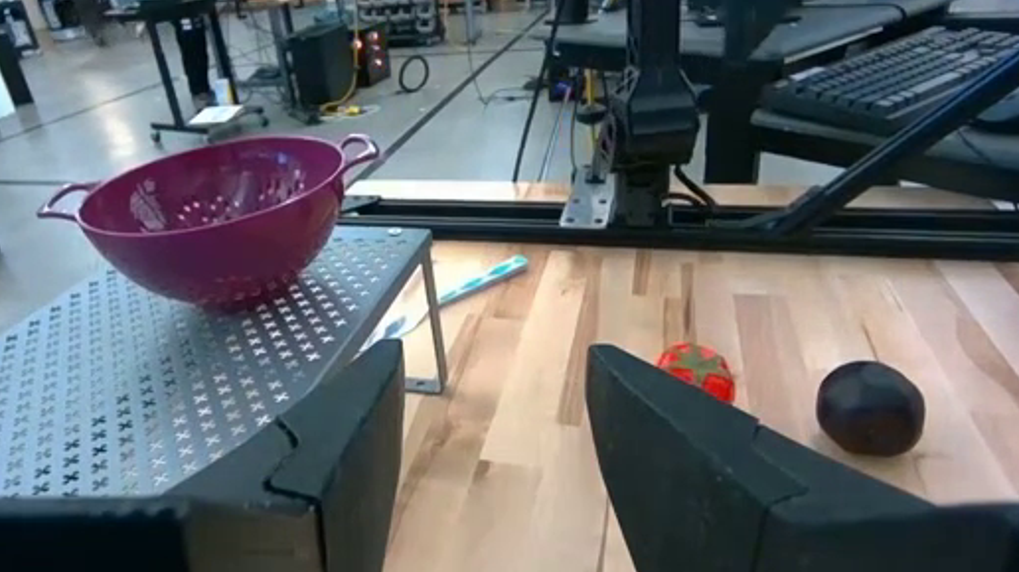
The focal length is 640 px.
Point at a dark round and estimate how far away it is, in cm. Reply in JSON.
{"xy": [869, 407], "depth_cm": 37.8}
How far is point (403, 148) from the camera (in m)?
3.44
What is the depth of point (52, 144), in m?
4.39
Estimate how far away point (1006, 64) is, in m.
0.51
